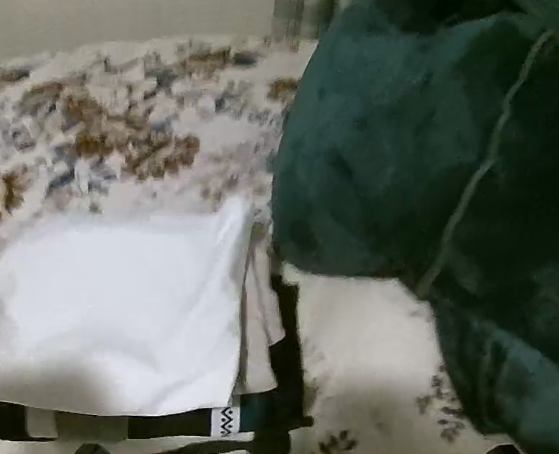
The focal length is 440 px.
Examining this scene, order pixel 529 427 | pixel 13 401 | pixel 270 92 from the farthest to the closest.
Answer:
pixel 270 92 → pixel 529 427 → pixel 13 401

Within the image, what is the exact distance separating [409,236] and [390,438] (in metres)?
0.210

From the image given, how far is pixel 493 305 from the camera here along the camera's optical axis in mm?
430

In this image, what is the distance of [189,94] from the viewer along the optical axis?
797 millimetres

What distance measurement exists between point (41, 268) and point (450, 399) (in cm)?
41.3

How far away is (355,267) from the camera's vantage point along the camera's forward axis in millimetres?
488

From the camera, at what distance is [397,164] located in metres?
0.459

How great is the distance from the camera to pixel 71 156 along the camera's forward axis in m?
0.679

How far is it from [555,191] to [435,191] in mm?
152

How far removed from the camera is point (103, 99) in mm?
802

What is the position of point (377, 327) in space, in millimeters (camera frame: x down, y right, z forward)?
(112, 111, 479)

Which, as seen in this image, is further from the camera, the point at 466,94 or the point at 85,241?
the point at 466,94

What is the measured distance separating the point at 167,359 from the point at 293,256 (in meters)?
0.261

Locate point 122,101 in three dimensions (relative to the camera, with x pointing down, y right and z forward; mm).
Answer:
(-253, -300, 794)

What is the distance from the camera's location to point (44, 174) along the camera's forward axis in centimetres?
64.6

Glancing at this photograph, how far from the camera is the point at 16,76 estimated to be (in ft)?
3.075

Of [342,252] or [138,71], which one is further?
[138,71]

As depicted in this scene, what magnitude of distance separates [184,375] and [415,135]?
0.366 metres

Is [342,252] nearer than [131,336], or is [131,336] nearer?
[131,336]

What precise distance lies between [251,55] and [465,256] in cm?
69.3

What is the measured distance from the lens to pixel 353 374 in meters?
0.437

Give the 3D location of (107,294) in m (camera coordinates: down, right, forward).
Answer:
(0.043, -0.119, 0.285)

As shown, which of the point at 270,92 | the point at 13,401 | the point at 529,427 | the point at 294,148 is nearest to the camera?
the point at 13,401
